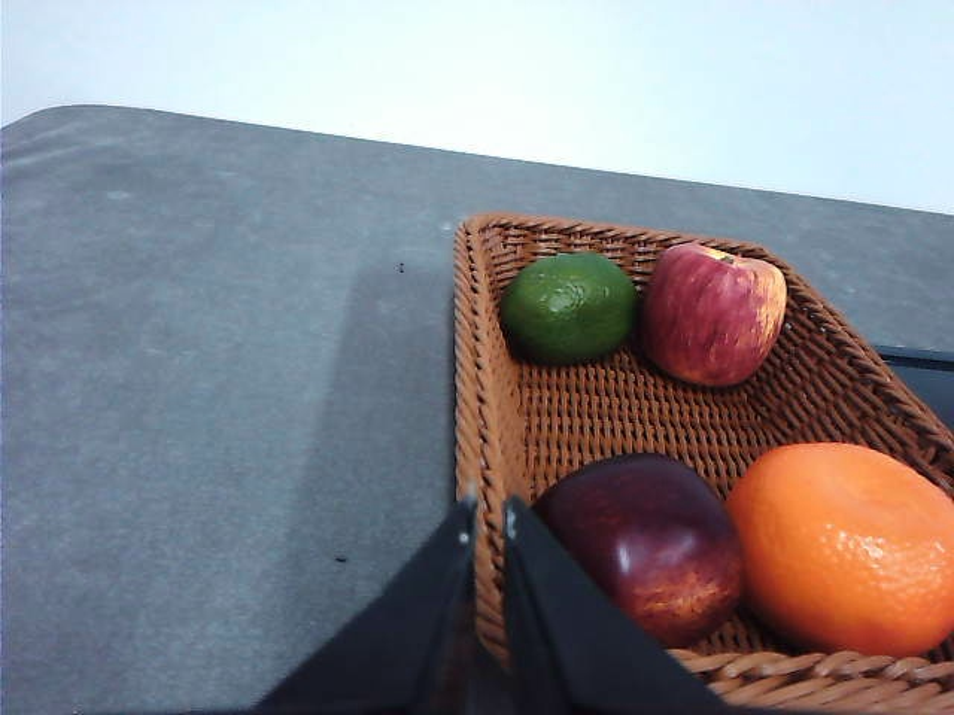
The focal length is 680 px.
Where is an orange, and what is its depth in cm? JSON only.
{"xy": [845, 532], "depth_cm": 20.8}
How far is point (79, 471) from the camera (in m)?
0.273
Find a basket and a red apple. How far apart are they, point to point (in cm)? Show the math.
Basket: pixel (531, 420), depth ≈ 32.2 cm
Red apple: pixel (713, 306), depth ≈ 33.1 cm
Gap across the image ≈ 10.5 cm
Depth gap = 33.1 − 32.2 = 0.9 cm
Total distance = √(gap across the image² + depth gap²) = √(10.5² + 0.9²) = 10.5 cm
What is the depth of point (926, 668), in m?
0.174
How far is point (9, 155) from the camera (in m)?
0.531
